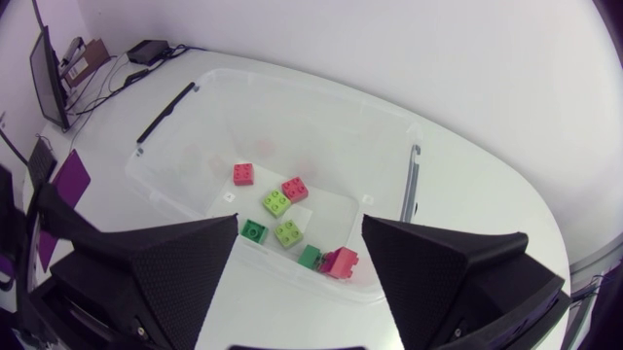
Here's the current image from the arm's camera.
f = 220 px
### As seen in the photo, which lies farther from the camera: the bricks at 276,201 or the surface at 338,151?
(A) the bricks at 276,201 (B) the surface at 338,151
(A)

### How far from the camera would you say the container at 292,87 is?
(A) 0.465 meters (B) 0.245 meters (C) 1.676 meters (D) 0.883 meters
(B)

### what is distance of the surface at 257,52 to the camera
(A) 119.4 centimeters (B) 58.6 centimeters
(B)

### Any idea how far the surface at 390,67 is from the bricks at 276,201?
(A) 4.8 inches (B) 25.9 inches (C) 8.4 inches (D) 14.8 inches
(D)

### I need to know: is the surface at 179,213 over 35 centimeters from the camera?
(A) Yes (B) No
(B)

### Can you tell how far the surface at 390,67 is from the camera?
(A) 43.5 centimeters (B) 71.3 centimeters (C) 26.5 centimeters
(A)

